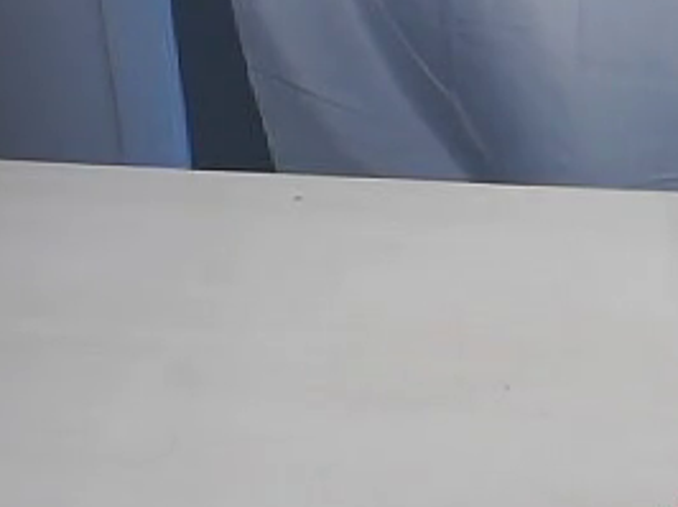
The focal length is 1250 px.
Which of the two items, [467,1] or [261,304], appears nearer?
[261,304]

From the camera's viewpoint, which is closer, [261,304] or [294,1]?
[261,304]

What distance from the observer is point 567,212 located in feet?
2.177

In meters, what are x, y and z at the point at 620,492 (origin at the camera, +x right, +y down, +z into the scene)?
(0.102, 0.087, 0.447)

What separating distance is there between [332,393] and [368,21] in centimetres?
47.9

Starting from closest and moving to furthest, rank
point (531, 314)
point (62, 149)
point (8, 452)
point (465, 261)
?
point (8, 452) → point (531, 314) → point (465, 261) → point (62, 149)

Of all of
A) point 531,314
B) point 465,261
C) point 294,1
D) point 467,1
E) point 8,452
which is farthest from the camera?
point 294,1

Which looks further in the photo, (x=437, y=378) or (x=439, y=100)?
(x=439, y=100)

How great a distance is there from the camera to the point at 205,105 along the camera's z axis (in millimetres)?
1085

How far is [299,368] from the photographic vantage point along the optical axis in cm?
53.6

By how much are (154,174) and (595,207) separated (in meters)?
0.254

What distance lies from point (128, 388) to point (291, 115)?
1.756 feet

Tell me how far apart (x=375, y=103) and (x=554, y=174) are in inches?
6.32

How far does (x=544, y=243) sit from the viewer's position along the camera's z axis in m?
0.634

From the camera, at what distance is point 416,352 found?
0.543m

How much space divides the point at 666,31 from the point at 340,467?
46.3cm

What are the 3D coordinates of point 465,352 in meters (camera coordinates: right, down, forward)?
(0.055, 0.043, 0.541)

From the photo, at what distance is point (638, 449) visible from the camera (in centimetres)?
47.0

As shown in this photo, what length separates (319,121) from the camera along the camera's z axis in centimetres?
102.4

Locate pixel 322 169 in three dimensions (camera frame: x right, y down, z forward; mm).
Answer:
(-14, -70, 1054)

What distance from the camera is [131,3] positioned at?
1095 mm

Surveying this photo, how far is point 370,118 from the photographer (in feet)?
3.263

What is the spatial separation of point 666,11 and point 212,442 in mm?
471
